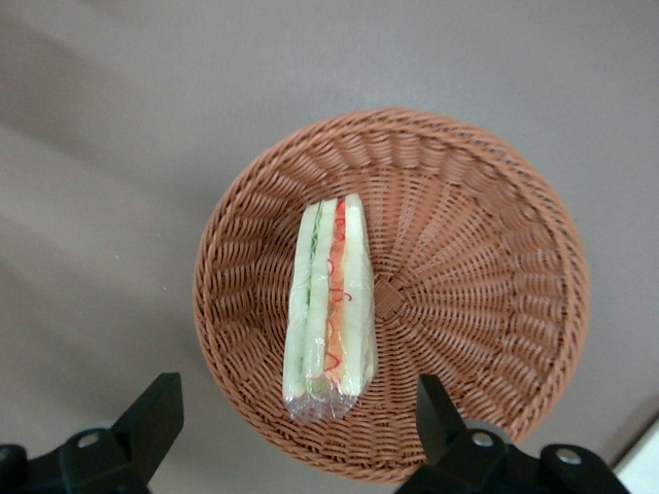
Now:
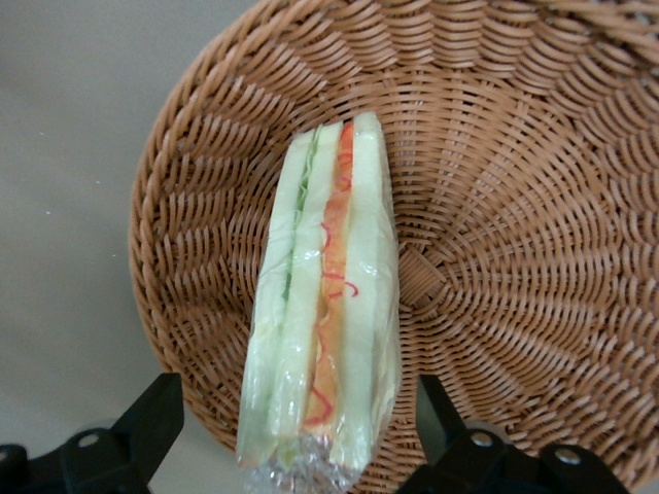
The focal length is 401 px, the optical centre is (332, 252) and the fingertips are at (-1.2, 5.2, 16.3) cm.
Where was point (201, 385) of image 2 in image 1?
[235, 378]
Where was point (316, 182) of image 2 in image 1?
[323, 235]
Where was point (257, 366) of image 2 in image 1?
[293, 342]
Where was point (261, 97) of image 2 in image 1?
[286, 183]
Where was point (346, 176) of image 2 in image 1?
[341, 232]
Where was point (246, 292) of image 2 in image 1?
[266, 313]
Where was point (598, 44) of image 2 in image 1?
[478, 163]
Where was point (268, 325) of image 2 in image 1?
[298, 319]
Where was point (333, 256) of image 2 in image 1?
[335, 279]
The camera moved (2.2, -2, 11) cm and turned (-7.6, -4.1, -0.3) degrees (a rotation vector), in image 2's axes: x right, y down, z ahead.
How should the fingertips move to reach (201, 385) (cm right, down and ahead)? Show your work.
In image 1: (235, 378)
Lens distortion: small
With the camera's turn undone = (235, 378) rotated by (7.6, 4.1, 0.3) degrees = (267, 320)
Disparity in x = 267 − 201 = 66 px
Pixels from centre = 267 − 332 = -65 px
Depth = (focal length × move right − pixels from centre × move ahead) ÷ disparity = (401 × 2.2 − (-65) × 11) ÷ 66 = (882.2 − (-715)) ÷ 66 = 1597.2 ÷ 66 = 24.2 cm
Right of the camera = (x − centre x) × depth ÷ focal length = (201 − 332) × 24.2 ÷ 401 = -7.9 cm
Down from the camera = (y − centre y) × depth ÷ focal length = (385 − 252) × 24.2 ÷ 401 = 8.0 cm
Offset = (right, down, depth) − fingertips = (-7.9, 8.0, 24.2) − (-1.2, 5.2, 16.3) = (-6.7, 2.8, 7.9) cm
Would the fingertips close on that exact spot? no
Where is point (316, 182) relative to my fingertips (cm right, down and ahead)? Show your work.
In image 1: (323, 235)
Lens distortion: small
With the camera's turn undone = (323, 235) rotated by (7.6, 4.1, 0.3) degrees = (352, 181)
Disparity in x = 352 − 316 = 36 px
Pixels from centre = 352 − 332 = 20 px
Depth = (focal length × move right − pixels from centre × move ahead) ÷ disparity = (401 × 2.2 − 20 × 11) ÷ 36 = (882.2 − 220) ÷ 36 = 662.2 ÷ 36 = 18.4 cm
Right of the camera = (x − centre x) × depth ÷ focal length = (316 − 332) × 18.4 ÷ 401 = -0.7 cm
Down from the camera = (y − centre y) × depth ÷ focal length = (182 − 252) × 18.4 ÷ 401 = -3.2 cm
Offset = (right, down, depth) − fingertips = (-0.7, -3.2, 18.4) − (-1.2, 5.2, 16.3) = (0.5, -8.4, 2.1) cm
Would the fingertips close on that exact spot? no
